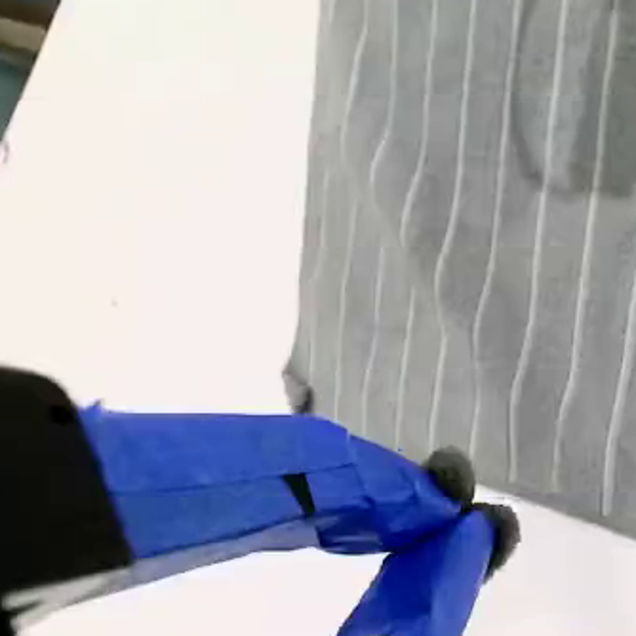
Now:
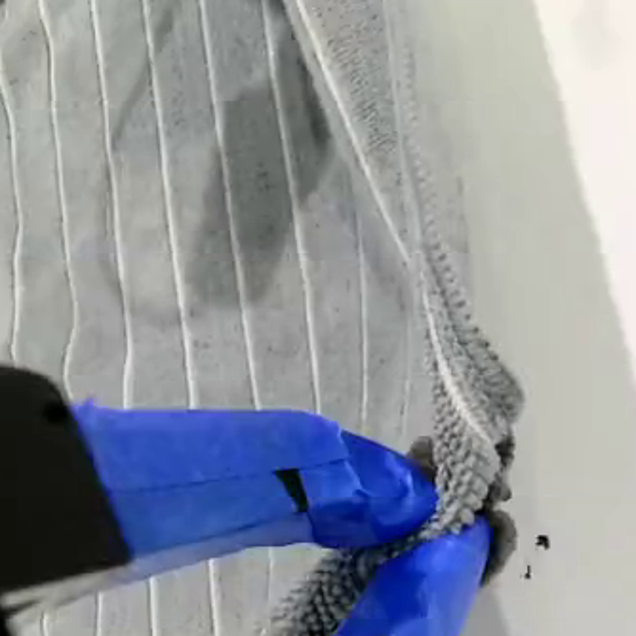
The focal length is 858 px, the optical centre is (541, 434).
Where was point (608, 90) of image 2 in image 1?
out of view
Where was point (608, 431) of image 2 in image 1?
out of view
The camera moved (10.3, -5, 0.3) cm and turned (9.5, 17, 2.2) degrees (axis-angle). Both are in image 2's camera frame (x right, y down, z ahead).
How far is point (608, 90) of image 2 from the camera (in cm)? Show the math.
Same point in image 1: out of view, so can't triangulate
Estimated depth ≈ 20.9 cm
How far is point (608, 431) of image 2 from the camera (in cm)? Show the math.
Same point in image 1: out of view, so can't triangulate
Estimated depth ≈ 20.9 cm
